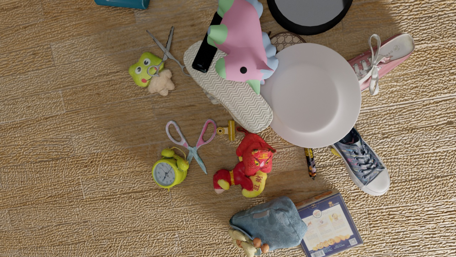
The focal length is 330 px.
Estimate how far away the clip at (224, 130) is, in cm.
83.4
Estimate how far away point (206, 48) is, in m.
0.768
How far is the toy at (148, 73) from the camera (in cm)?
83.1
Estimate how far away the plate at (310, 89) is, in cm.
74.1
